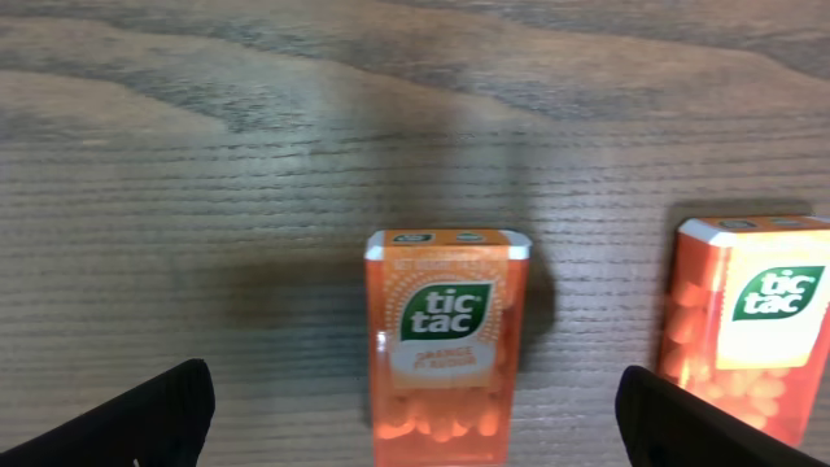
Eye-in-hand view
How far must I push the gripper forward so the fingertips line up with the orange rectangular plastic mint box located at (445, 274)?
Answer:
1.2cm
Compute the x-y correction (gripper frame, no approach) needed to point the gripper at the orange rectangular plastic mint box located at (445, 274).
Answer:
right by 0.8cm and up by 2.4cm
